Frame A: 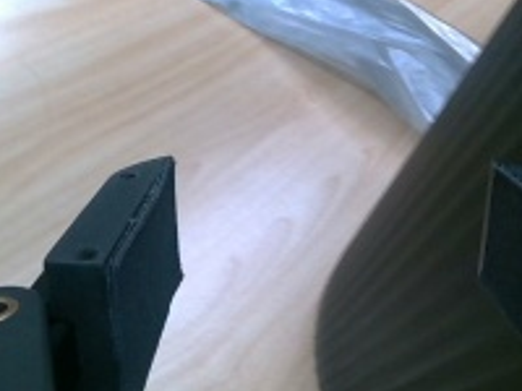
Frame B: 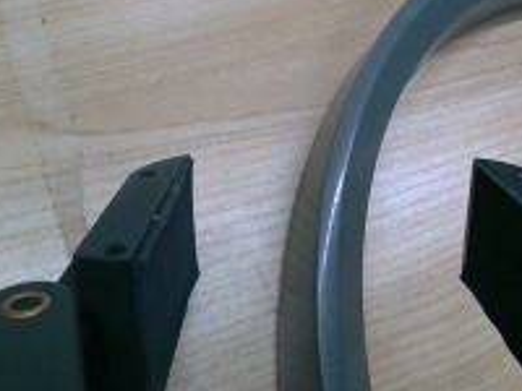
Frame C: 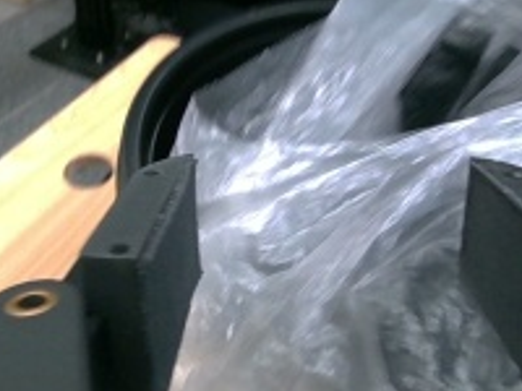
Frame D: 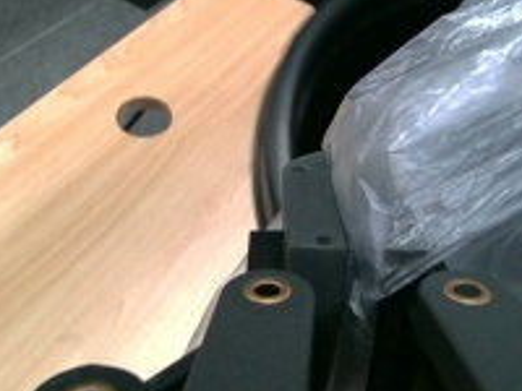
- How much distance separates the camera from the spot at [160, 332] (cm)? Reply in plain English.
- About 40.2 cm.
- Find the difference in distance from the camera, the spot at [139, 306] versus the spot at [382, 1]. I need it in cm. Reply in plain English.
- Close to 18.9 cm.
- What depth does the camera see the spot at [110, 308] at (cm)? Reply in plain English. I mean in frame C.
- Roughly 7.3 cm.
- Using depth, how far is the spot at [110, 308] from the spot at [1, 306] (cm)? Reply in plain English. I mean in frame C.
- It comes to 1.3 cm.
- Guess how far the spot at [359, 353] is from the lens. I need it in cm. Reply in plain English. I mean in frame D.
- Roughly 8.7 cm.
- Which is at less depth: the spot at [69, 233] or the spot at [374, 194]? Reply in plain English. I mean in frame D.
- the spot at [374, 194]
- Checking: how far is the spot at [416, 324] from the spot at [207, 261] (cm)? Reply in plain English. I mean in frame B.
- It's about 4.9 cm.
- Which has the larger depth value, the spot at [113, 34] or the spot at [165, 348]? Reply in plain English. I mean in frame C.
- The spot at [113, 34] is the more distant one.
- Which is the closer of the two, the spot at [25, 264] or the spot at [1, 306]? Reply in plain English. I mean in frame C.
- Pretty sure it's the spot at [1, 306].
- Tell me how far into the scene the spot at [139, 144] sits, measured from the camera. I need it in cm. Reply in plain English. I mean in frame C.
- It's about 23.1 cm away.
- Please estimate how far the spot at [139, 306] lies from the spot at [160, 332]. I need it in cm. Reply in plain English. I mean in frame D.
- roughly 2.5 cm
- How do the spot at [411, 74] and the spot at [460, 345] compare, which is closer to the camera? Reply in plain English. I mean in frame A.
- The spot at [460, 345] is in front.
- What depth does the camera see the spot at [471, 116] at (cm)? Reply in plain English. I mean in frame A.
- Depth: 16.8 cm.
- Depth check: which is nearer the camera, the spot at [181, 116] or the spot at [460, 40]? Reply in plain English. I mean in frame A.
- The spot at [181, 116].
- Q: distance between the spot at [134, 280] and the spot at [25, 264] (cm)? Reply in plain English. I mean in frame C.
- I'd say 47.1 cm.
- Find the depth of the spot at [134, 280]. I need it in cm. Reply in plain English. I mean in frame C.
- 7.2 cm, roughly.
